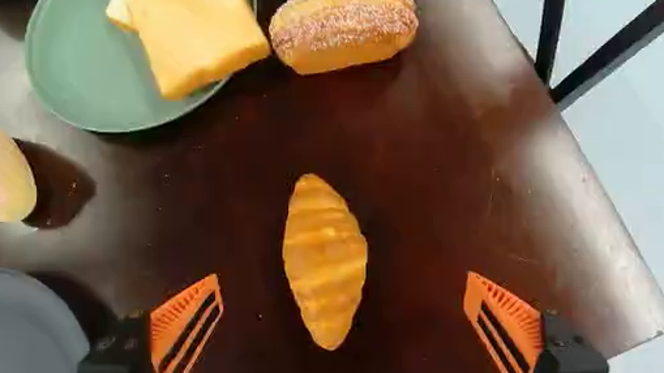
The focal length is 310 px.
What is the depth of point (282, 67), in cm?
31.9
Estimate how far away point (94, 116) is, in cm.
30.8
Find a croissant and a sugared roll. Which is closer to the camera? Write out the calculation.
Croissant: pixel (325, 261), depth ≈ 23.3 cm
Sugared roll: pixel (345, 24), depth ≈ 26.2 cm
Comparison: 23.3 < 26.2
Answer: croissant
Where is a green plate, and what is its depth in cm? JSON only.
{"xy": [82, 50], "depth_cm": 32.4}
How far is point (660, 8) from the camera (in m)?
0.343
